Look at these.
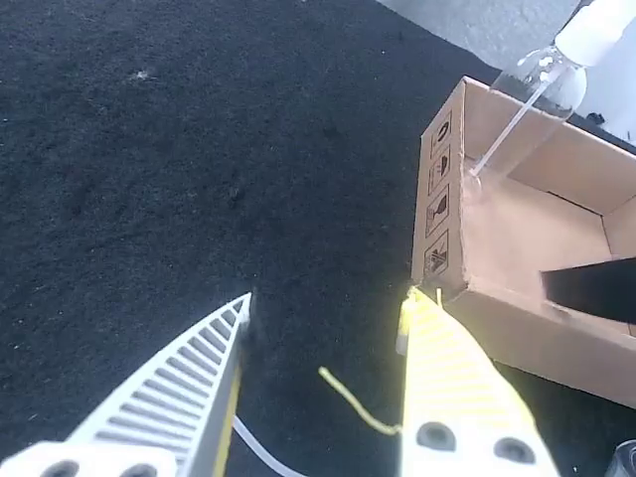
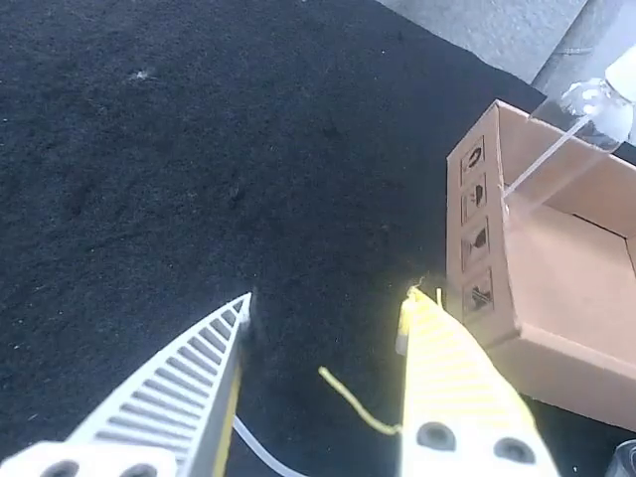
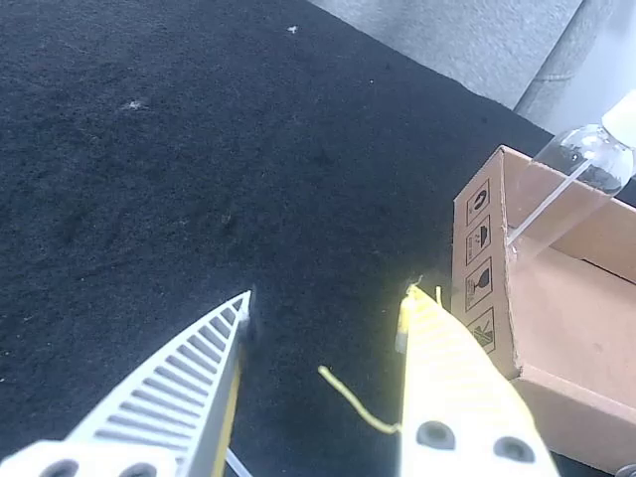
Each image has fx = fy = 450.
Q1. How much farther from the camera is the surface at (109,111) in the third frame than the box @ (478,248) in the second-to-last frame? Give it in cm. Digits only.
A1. 3.9

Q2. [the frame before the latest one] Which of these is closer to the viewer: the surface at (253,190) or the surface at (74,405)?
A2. surface at (74,405)

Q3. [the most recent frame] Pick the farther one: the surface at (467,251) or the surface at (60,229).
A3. surface at (467,251)

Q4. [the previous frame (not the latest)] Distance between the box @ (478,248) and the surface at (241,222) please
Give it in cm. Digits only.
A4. 12.9

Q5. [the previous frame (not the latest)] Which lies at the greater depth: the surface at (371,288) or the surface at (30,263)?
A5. surface at (371,288)

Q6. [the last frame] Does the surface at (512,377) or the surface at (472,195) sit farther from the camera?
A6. surface at (472,195)

